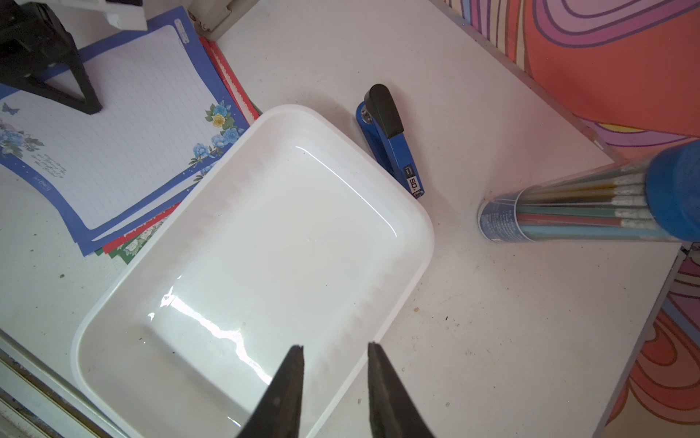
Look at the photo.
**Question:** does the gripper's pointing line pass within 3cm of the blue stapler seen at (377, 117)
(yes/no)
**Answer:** No

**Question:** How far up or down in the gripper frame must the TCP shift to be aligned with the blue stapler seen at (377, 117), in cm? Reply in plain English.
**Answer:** Move 5.6cm up.

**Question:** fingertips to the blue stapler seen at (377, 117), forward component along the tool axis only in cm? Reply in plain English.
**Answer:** 27.2cm in the pointing direction.

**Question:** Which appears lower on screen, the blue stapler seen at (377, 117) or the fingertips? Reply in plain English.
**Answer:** The fingertips are lower in the frame.

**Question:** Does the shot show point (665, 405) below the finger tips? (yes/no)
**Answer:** Yes.

